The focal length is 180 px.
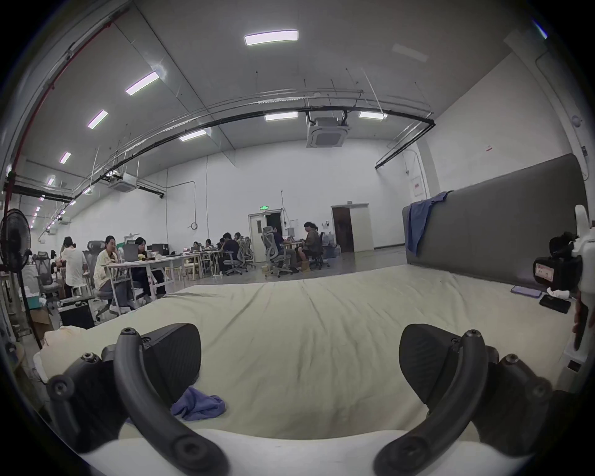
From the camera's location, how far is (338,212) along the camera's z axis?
7354mm

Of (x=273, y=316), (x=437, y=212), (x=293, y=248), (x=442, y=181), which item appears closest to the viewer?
(x=273, y=316)

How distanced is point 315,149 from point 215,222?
5559mm

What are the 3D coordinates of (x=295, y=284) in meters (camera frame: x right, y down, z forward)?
(-0.017, 0.333, 1.265)

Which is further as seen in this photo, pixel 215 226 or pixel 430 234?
pixel 215 226

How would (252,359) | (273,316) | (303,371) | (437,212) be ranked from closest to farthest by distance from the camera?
(303,371), (252,359), (273,316), (437,212)

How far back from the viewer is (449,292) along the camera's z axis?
0.59m

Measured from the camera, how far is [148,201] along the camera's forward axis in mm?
7173

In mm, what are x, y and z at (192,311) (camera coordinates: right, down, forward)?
(-551, 384, 772)

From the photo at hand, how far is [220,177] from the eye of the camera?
23.930ft

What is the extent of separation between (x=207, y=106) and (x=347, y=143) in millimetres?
6182

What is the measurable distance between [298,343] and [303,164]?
25.433 feet

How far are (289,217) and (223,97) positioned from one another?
5149 mm

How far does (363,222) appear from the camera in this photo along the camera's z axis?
7.34 metres

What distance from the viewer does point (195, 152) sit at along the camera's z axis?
6.71 metres

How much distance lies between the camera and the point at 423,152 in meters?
6.02

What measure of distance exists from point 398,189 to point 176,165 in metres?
11.17

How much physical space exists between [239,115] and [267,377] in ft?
14.84

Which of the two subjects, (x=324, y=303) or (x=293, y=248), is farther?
(x=293, y=248)

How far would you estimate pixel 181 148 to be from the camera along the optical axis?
5973mm

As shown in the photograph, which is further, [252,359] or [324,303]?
[324,303]

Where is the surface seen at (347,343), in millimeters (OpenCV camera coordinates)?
(146, 310, 451)

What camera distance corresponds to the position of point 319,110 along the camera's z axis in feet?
10.85
